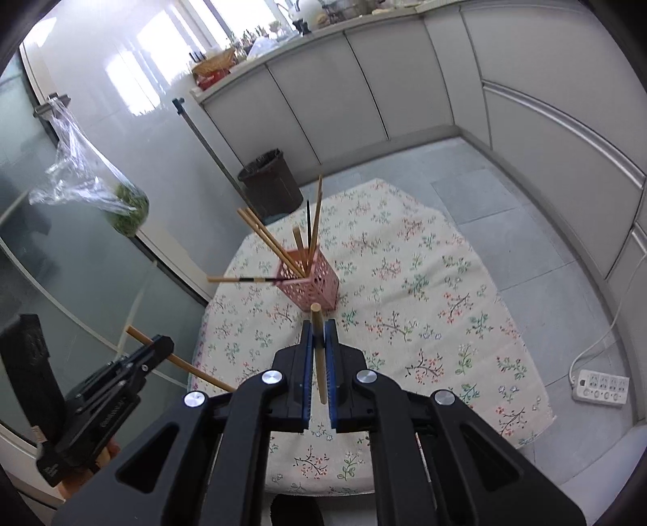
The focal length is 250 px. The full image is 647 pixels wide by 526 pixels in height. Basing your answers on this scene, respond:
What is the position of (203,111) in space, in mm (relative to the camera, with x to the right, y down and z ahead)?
(-619, -831, 1031)

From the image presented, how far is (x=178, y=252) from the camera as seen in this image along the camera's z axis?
2.021 ft

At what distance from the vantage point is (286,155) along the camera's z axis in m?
1.282

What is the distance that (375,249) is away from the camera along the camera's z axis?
50.0cm

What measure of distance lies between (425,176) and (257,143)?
2.923 ft

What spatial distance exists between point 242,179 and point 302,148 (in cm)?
38.4

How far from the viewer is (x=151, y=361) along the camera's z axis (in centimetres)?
16.2

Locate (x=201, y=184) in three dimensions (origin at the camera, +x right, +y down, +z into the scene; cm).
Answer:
(-50.6, -35.7, 94.5)

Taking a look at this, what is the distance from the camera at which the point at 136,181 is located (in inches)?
24.07

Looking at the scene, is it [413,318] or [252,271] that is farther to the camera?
[252,271]

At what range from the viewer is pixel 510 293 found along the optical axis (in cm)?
54.3

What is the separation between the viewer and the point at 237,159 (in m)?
1.275

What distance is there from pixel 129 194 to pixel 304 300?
0.408m

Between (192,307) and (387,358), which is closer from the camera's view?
(387,358)

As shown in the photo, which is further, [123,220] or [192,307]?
[192,307]

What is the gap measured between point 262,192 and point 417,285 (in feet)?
3.184

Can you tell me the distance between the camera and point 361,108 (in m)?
1.071

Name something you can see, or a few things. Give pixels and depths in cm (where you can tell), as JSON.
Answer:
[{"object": "holder", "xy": [311, 285], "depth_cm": 39.9}, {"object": "power strip", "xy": [600, 386]}]
